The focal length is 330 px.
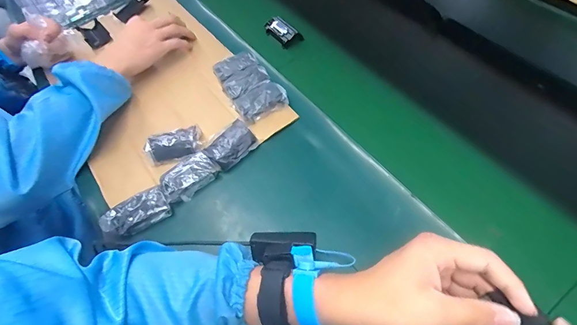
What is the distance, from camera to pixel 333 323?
281 mm

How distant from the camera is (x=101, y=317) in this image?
29.0cm

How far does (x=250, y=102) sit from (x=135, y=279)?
0.287 metres

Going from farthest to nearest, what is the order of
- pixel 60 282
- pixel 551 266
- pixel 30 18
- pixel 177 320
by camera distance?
pixel 30 18 → pixel 551 266 → pixel 177 320 → pixel 60 282

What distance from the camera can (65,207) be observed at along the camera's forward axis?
677 millimetres

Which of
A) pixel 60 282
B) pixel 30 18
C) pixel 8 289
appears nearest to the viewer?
pixel 8 289

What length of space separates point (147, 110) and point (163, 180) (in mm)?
175

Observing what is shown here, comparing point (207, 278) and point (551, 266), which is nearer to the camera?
point (207, 278)

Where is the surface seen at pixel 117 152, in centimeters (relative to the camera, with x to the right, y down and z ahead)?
(-26.6, -1.5, 51.5)

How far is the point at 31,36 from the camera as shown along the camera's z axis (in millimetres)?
586

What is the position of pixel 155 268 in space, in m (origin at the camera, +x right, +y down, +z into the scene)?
(-0.131, 0.105, 0.326)

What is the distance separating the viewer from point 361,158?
0.452m

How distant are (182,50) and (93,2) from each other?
29.6 centimetres

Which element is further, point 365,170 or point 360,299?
point 365,170

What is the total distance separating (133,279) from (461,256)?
0.981 feet

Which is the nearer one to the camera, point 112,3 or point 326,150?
point 326,150

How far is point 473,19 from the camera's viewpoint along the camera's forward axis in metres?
0.695

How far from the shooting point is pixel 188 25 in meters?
0.640

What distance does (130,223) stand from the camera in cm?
42.6

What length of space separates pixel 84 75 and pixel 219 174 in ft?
0.796

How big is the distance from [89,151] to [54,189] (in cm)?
7.1

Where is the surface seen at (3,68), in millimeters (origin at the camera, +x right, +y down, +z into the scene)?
(-556, -183, 646)

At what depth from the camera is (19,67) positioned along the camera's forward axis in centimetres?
65.2
